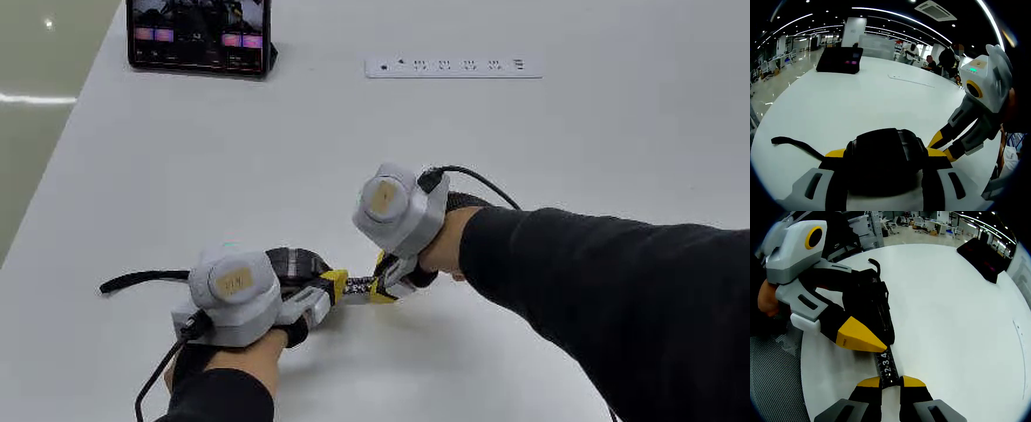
From the spot at (897, 367) to the case at (875, 307) it is 0.084 meters.
From the viewpoint of this photo, the case at (875, 307) is 0.105 meters away.
Relative to the camera, the blade at (886, 365) sits at a depth of 0.104 meters.
Taking depth into account, the spot at (829, 348) and the blade at (886, 365) are 0.115 meters apart.
The actual distance between the spot at (896, 399) and the spot at (846, 264) is close to 0.405 meters.
The spot at (896, 399) lies at roughly 0.101 meters from the camera.
